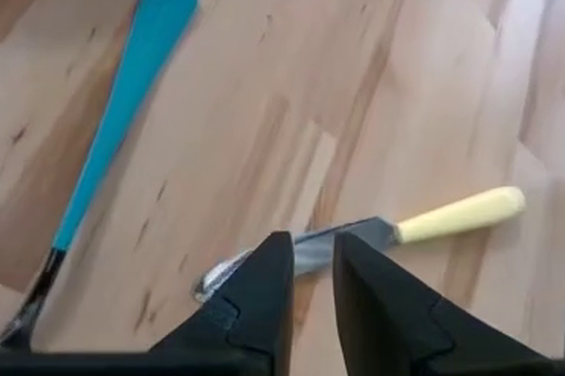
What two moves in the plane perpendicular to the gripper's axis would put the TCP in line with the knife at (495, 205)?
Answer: 0.112 m right, then 0.055 m down.
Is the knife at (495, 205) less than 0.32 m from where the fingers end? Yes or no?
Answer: Yes.
